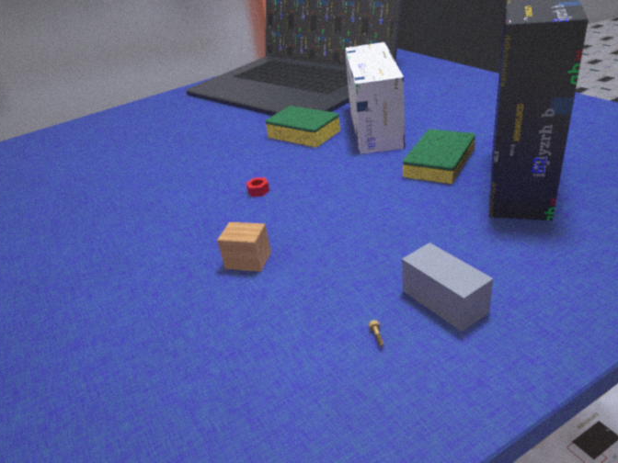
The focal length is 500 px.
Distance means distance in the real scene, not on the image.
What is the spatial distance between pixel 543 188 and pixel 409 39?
1.671 metres

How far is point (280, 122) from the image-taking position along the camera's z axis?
75.3 centimetres

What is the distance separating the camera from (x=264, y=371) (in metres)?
0.403

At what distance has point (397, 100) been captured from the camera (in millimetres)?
655

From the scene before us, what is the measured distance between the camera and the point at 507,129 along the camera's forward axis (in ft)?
1.566

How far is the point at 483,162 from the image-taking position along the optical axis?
25.04 inches

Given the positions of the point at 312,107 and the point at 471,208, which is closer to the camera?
the point at 471,208

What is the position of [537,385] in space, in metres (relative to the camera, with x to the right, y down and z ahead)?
(0.163, 0.110, 0.363)

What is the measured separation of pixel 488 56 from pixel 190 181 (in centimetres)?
193.4

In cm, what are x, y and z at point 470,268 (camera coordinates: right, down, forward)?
(13.3, 3.1, 41.8)

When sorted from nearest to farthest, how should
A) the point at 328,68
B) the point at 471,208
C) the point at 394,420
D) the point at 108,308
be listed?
the point at 394,420 → the point at 108,308 → the point at 471,208 → the point at 328,68

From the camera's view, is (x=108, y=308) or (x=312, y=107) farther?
(x=312, y=107)

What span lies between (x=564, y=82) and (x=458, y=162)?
0.568ft

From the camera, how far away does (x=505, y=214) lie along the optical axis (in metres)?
0.529

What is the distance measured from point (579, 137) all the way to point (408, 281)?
37.5 centimetres

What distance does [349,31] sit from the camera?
96.6 centimetres

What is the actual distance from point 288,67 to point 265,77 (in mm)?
65

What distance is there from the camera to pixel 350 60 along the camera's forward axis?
72.4 centimetres

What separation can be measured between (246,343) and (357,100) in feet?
1.204

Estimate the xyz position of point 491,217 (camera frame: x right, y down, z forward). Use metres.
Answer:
(0.194, -0.015, 0.537)

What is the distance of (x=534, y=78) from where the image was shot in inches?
17.51

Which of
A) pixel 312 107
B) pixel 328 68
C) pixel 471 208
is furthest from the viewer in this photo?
pixel 328 68
